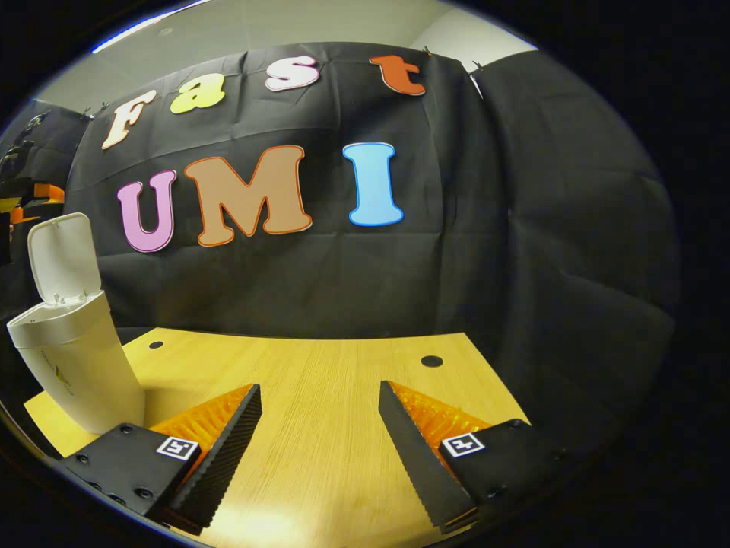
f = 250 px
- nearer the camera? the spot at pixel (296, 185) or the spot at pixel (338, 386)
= spot at pixel (338, 386)
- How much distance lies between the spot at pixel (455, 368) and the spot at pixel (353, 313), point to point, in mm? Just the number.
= 365
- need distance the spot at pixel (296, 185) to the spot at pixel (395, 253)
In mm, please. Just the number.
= 369
